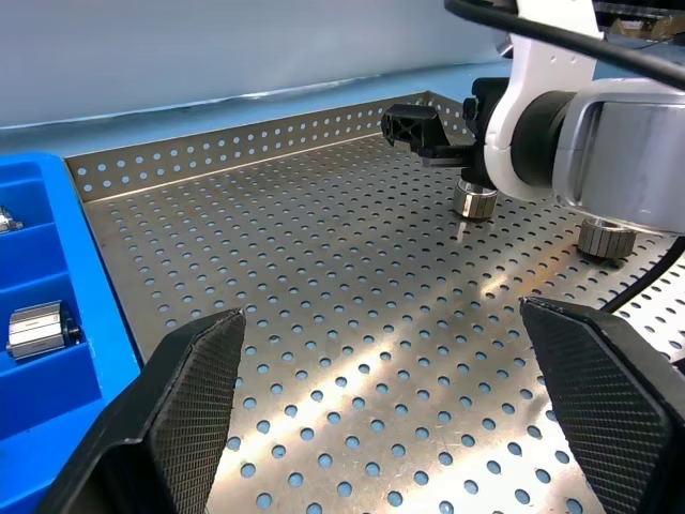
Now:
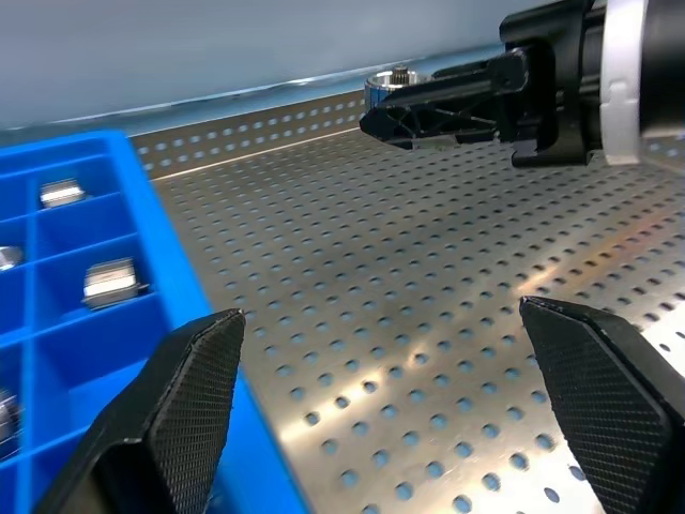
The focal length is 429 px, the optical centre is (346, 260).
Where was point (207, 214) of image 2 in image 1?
[149, 242]
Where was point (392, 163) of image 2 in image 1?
[340, 189]
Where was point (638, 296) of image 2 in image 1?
hidden
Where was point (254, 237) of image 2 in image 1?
[198, 268]
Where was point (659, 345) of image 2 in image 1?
hidden
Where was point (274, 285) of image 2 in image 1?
hidden
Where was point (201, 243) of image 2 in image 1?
[142, 275]
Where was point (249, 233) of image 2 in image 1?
[194, 264]
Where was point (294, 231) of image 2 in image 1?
[241, 262]
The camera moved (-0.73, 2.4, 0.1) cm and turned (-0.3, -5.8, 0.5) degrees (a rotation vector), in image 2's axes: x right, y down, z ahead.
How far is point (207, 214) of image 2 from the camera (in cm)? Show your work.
Same point in image 1: (149, 242)
Lens distortion: small
Without the rotation = (149, 242) rotated by (0.3, 5.8, -0.5) degrees = (199, 242)
Shift in y = 242 - 214 = 28 px
Pixels from centre = 242 - 260 = -18 px
Depth = (focal length * move down - pixels from centre * move ahead) / shift = (429 * 2.4 - (-18) * 0.1) / 28 = (1029.6 - (-1.8)) / 28 = 1031.4 / 28 = 36.8 cm
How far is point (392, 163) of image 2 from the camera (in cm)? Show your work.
Same point in image 1: (340, 189)
Lens distortion: small
Without the rotation = (340, 189) rotated by (0.3, 5.8, -0.5) degrees = (383, 186)
Shift in y = 186 - 163 = 23 px
Pixels from centre = 186 - 260 = -74 px
Depth = (focal length * move down - pixels from centre * move ahead) / shift = (429 * 2.4 - (-74) * 0.1) / 23 = (1029.6 - (-7.4)) / 23 = 1037 / 23 = 45.1 cm
